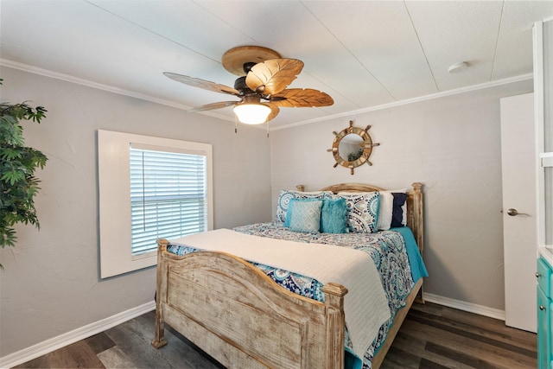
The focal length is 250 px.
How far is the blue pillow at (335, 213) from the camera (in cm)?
256.6
